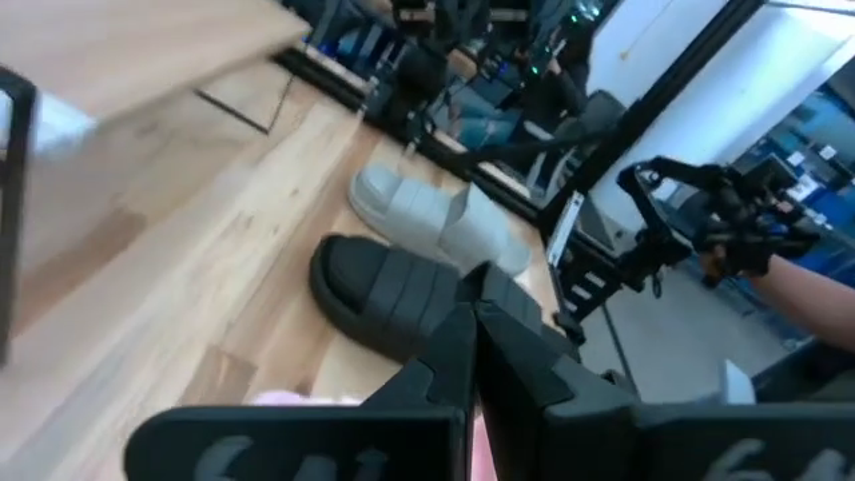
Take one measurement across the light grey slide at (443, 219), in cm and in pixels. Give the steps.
Real size: about 26.3 cm
Edges: (351, 181), (529, 254)
Size in pixels = sqrt((529 - 351)^2 + (254 - 181)^2) = 192 px
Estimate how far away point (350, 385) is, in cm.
36.1
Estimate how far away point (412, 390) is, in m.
0.06
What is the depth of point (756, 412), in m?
0.04
